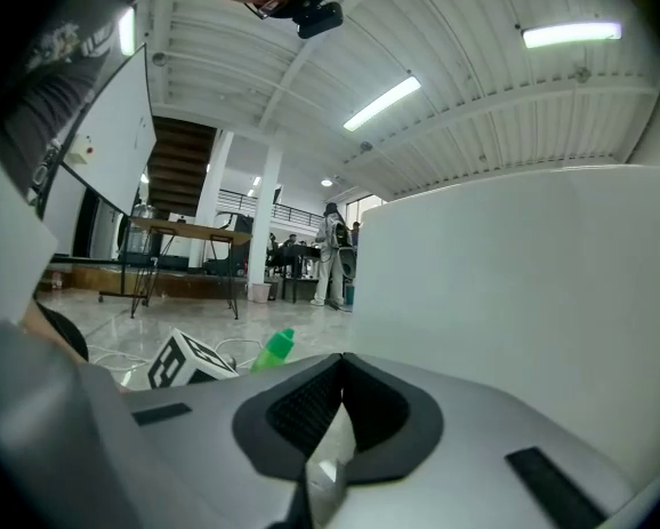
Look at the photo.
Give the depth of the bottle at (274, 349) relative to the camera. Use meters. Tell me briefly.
The bottle at (274, 349) sits 0.22 meters from the camera.
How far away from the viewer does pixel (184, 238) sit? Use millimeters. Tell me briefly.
From where the picture was taken, pixel (184, 238) is about 2562 millimeters away.
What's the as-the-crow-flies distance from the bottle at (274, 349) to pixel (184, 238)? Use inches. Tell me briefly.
The distance of the bottle at (274, 349) from pixel (184, 238) is about 137 inches.
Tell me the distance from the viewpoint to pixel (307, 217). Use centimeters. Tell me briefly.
The distance from the camera to pixel (307, 217) is 671 centimeters.
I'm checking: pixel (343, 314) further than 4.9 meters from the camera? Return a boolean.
false
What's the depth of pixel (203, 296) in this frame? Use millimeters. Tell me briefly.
Pixel (203, 296) appears at a camera distance of 2070 millimeters.
